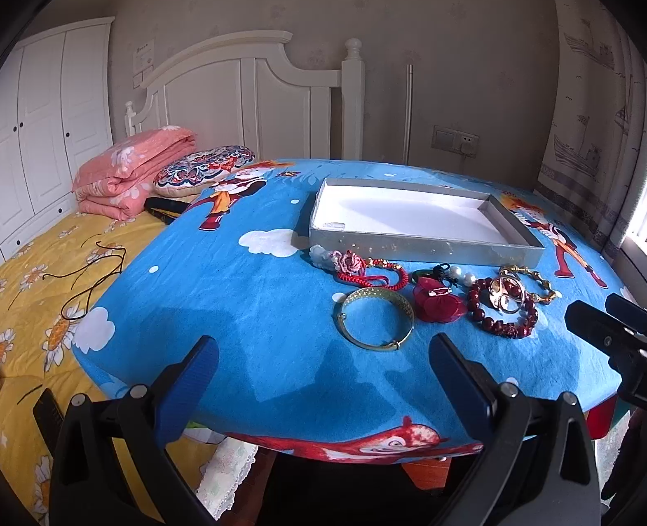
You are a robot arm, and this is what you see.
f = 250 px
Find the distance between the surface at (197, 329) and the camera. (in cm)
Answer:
About 18.8 centimeters from the camera.
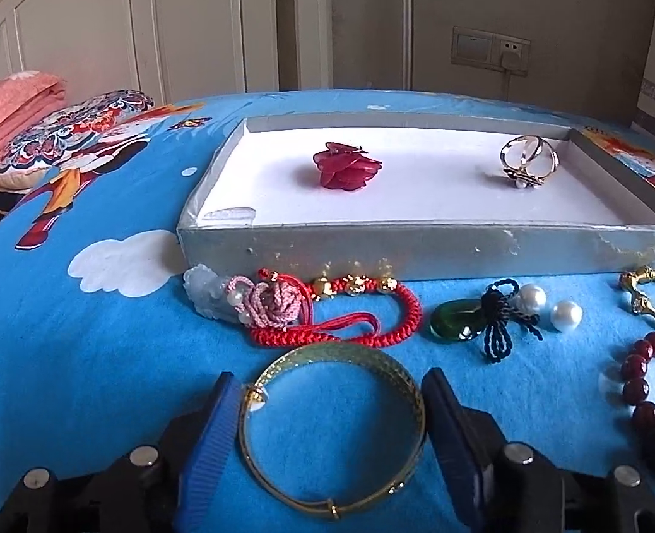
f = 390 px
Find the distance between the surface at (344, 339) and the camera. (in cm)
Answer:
About 14.5 centimeters from the camera.
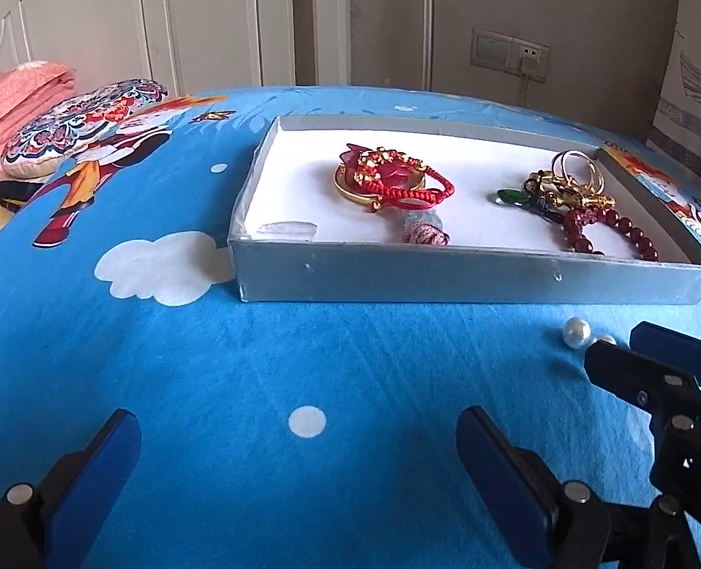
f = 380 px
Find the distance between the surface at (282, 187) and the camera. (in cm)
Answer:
About 23.6 centimeters from the camera.
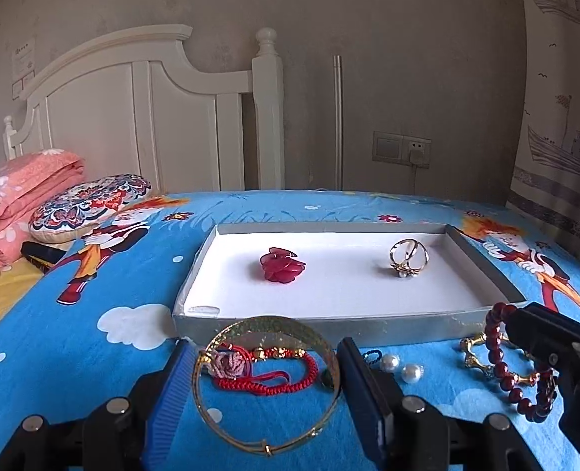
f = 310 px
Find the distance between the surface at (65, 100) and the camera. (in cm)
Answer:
About 96.8 centimeters from the camera.
